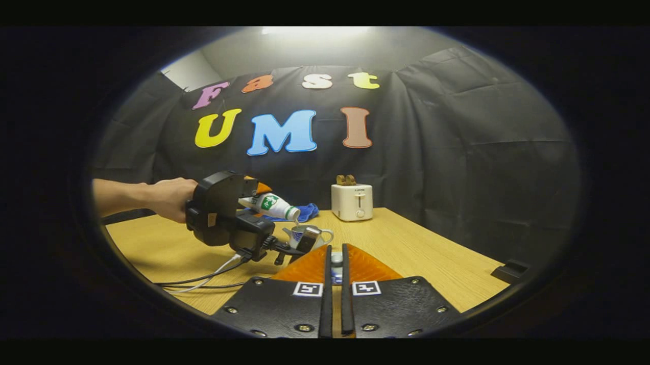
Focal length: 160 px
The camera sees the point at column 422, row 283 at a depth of 0.051m.
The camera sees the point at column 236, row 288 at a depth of 0.150m.
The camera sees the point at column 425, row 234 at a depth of 0.354m.
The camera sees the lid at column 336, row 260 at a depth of 0.108m.
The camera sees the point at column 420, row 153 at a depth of 0.666m.
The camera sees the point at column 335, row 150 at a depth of 0.763m.
